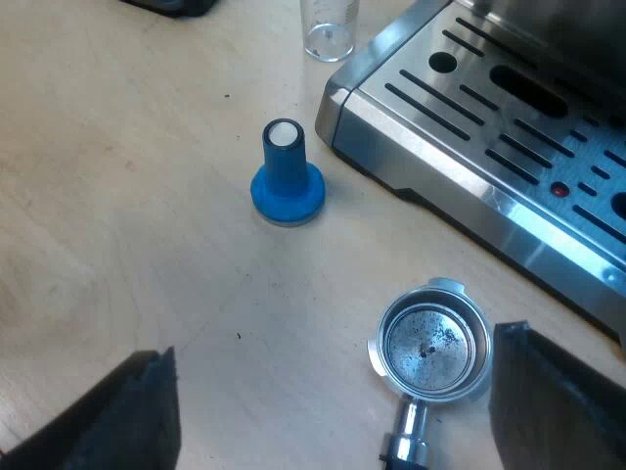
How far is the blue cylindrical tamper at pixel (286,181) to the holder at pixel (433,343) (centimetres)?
13.8 centimetres
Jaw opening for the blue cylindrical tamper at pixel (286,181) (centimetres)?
I'd put it at 4.3 centimetres.
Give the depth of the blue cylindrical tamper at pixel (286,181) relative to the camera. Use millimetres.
The depth is 382 millimetres.
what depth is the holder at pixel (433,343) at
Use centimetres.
About 32.3 centimetres.
